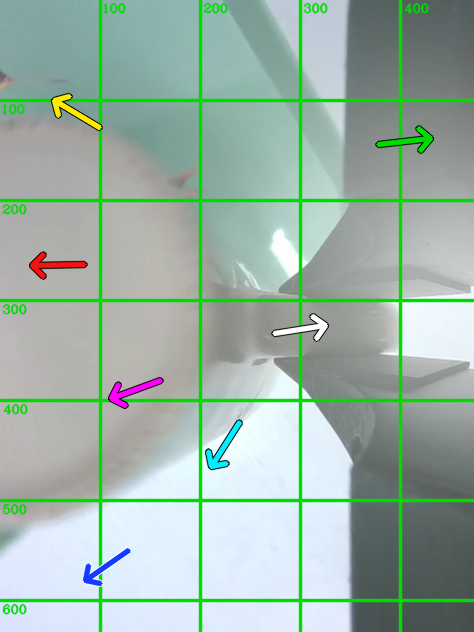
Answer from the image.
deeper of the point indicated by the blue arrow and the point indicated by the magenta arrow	point indicated by the blue arrow
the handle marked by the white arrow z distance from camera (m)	0.120
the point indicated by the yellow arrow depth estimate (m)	0.197
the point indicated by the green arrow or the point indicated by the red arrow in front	point indicated by the green arrow
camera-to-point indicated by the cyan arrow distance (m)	0.254
